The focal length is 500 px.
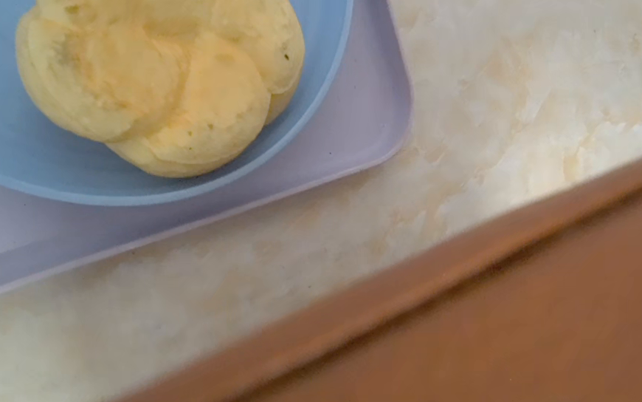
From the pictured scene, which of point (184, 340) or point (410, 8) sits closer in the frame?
point (184, 340)

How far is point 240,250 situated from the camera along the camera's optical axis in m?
0.225

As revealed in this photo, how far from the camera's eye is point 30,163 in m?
0.178

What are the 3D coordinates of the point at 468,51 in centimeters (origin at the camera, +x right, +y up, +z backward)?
(8.6, 8.0, -28.8)

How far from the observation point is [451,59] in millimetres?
282

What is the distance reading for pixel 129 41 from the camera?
6.76 inches

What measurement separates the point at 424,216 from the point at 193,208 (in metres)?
0.123

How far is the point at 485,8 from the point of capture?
295mm

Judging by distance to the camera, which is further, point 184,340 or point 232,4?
point 184,340

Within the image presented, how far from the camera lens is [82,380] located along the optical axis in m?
0.197

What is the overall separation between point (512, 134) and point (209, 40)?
194 mm

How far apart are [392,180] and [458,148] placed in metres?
0.048

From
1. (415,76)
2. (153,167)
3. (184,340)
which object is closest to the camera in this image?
(153,167)

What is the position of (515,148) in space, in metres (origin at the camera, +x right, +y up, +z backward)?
(0.119, 0.029, -0.299)

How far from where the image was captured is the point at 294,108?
8.44 inches

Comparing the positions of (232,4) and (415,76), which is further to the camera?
(415,76)

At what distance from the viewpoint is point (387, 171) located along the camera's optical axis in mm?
259

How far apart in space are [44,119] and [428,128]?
18.2 centimetres

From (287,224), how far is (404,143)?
0.078m

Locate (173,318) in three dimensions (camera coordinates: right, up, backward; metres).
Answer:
(-0.062, -0.048, -0.212)

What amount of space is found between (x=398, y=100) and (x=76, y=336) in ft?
0.590

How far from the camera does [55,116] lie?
0.549 feet

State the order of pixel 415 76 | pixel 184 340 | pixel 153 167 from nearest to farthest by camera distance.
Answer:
pixel 153 167
pixel 184 340
pixel 415 76
